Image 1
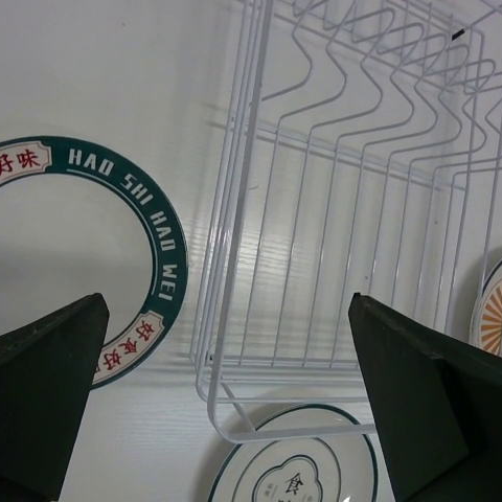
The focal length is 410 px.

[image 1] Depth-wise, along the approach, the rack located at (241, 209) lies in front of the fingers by 17 cm.
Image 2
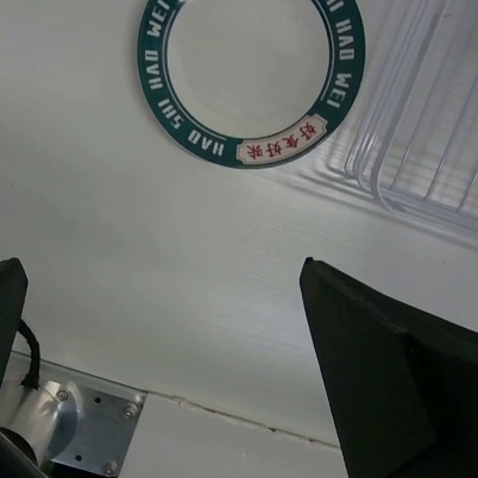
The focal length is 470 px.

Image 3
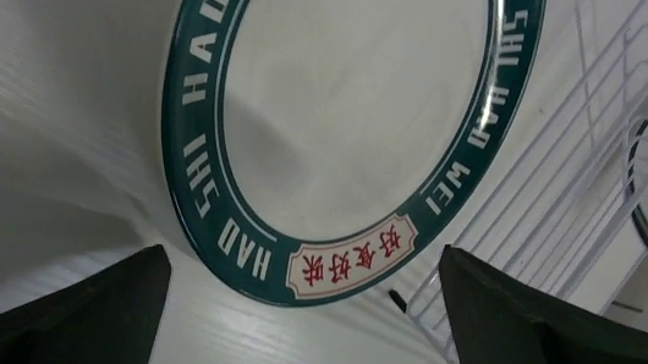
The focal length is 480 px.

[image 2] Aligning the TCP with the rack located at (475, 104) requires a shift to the right.
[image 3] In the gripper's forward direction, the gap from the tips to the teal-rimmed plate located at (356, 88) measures 6 cm.
